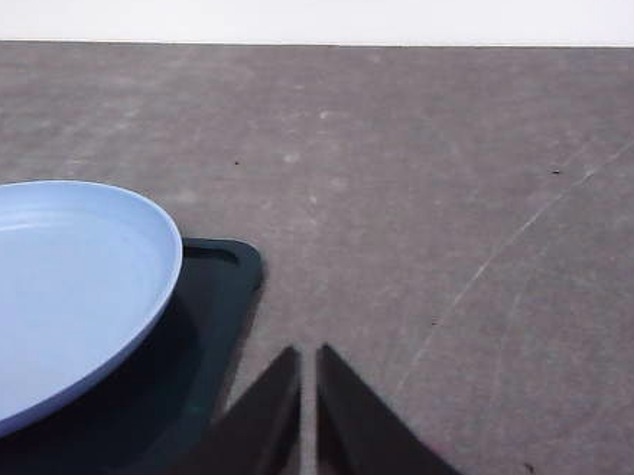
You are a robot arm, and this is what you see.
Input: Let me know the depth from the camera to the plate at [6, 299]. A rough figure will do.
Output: About 333 millimeters
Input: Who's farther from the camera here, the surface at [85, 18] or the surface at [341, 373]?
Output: The surface at [85, 18]
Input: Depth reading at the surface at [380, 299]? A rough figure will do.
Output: About 343 millimeters
